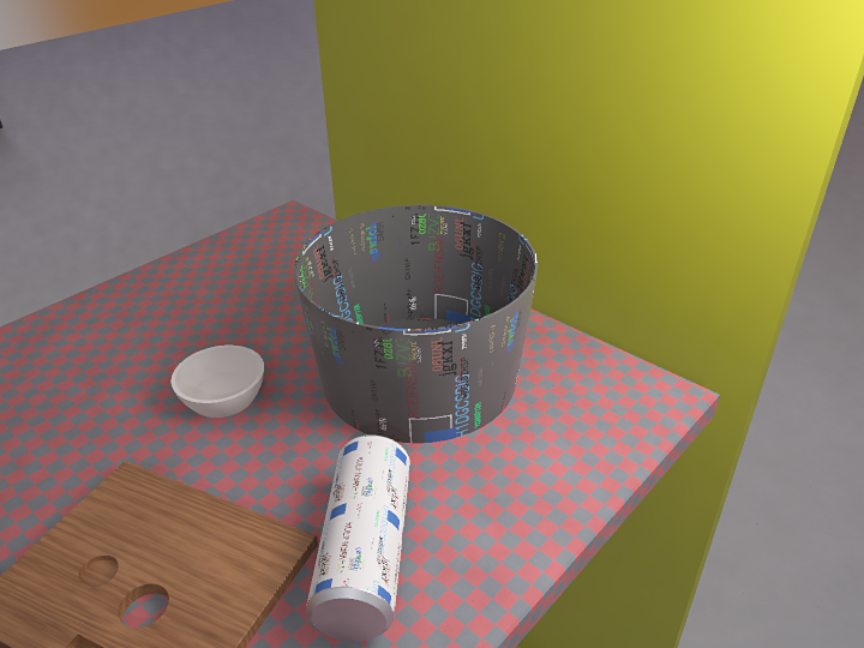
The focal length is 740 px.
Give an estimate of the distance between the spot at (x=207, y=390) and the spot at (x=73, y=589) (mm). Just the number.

206

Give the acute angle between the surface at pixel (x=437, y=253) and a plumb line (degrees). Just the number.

5

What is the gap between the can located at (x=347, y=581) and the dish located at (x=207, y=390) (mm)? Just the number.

115

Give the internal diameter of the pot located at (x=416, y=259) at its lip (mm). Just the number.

192

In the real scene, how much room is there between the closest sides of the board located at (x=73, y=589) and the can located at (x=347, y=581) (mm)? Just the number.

12

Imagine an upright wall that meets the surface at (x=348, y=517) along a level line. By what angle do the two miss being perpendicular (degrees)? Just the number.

14

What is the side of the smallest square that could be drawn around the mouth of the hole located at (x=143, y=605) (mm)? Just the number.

31

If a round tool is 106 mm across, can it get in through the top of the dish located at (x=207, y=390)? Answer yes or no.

No.

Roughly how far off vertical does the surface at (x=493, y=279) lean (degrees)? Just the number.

5

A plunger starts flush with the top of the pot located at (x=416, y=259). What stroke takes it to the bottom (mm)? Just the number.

119

